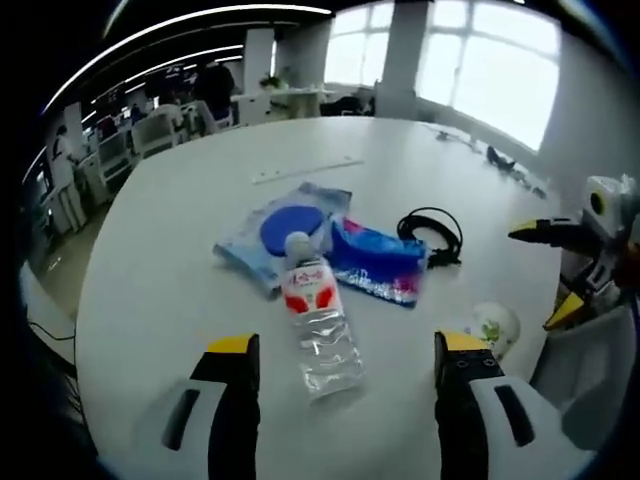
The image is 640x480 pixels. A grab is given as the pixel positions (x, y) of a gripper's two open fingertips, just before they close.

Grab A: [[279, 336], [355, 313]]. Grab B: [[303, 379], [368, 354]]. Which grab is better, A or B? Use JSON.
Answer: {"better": "A", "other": "slips"}

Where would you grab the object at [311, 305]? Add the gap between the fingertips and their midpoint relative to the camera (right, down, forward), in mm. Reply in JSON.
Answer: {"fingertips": [[282, 336], [351, 314]], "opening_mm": 69, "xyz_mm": [-21, 75, 187]}

